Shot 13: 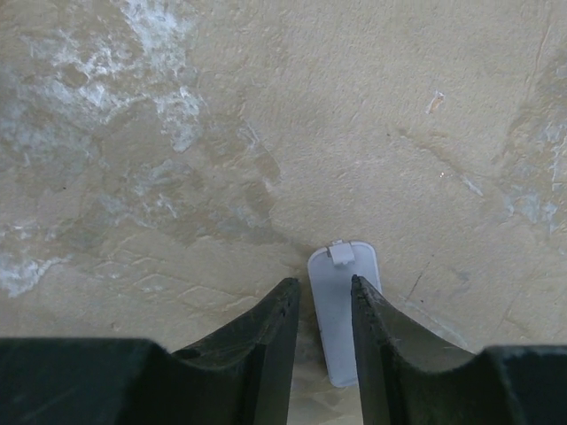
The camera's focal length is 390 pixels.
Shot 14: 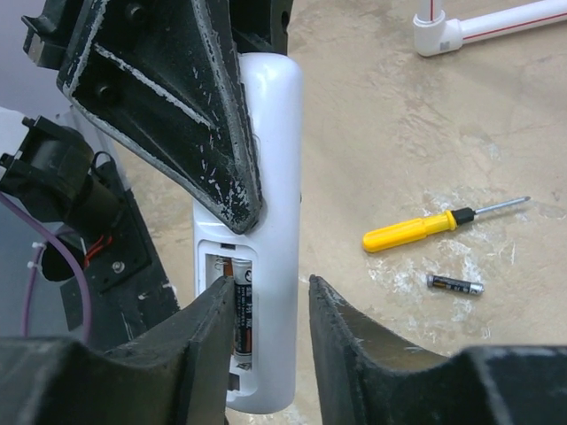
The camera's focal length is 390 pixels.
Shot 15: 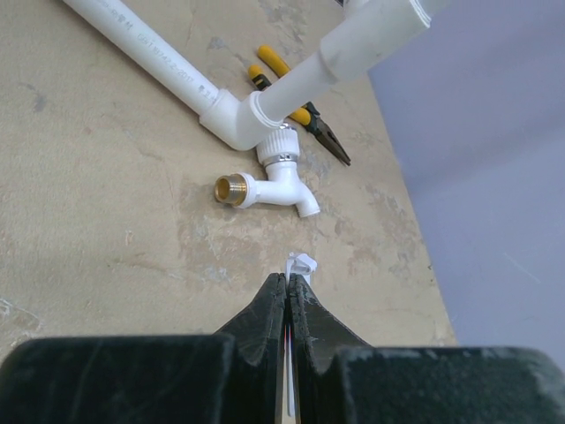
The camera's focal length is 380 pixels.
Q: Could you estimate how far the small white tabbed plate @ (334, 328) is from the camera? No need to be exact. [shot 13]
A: 155 millimeters.
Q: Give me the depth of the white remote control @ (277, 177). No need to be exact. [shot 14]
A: 136 millimeters.
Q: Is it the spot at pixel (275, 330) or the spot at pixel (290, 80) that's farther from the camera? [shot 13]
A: The spot at pixel (290, 80).
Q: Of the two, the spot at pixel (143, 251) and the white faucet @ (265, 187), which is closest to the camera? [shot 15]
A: The spot at pixel (143, 251).
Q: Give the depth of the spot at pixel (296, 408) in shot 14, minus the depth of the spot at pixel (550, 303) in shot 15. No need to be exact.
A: -165 millimeters.
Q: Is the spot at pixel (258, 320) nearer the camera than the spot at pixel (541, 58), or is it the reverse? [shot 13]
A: The spot at pixel (258, 320).
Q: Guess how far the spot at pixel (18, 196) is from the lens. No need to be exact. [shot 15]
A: 199 millimeters.
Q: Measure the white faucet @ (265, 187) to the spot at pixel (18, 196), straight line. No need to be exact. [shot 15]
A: 160 millimeters.
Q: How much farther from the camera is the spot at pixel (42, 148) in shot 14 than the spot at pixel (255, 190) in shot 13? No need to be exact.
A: 225 millimeters.
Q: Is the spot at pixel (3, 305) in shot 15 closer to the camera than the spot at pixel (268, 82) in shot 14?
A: No.
